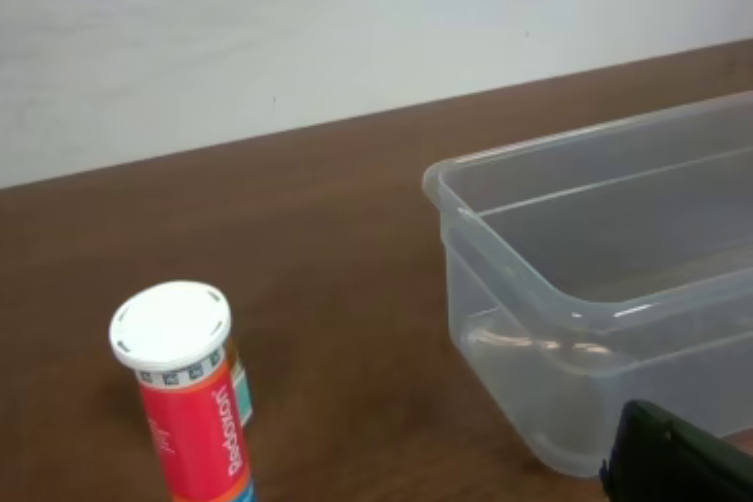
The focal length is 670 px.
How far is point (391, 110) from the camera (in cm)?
66.6
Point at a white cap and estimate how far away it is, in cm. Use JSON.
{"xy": [171, 324], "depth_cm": 18.3}
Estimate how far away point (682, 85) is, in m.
0.639
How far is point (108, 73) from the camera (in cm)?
58.4
